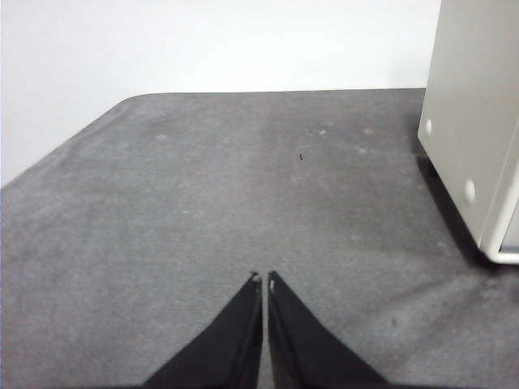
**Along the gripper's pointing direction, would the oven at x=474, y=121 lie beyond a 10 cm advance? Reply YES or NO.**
YES.

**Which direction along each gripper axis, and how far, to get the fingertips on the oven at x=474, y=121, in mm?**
Right: 155 mm, up: 26 mm and forward: 173 mm.

